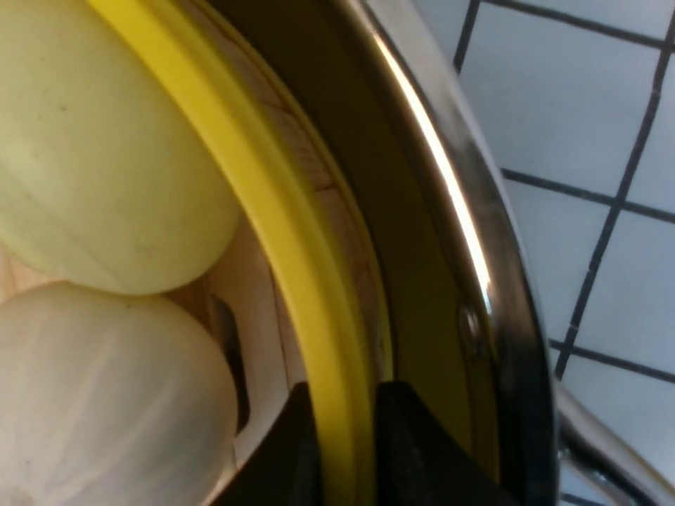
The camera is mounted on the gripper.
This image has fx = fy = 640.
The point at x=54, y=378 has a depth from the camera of 0.10 metres.
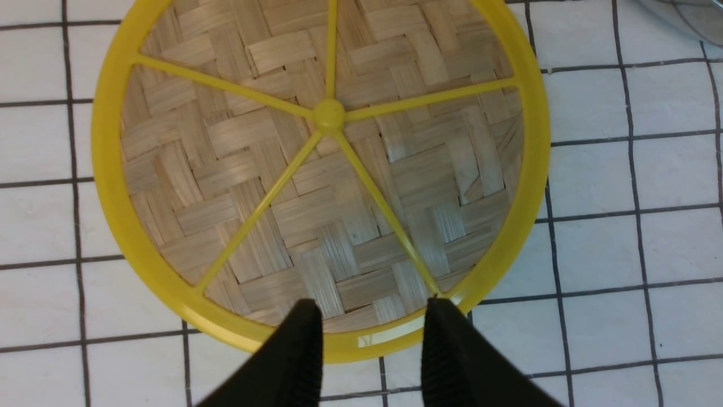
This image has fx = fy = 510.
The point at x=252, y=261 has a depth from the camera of 0.23 metres.
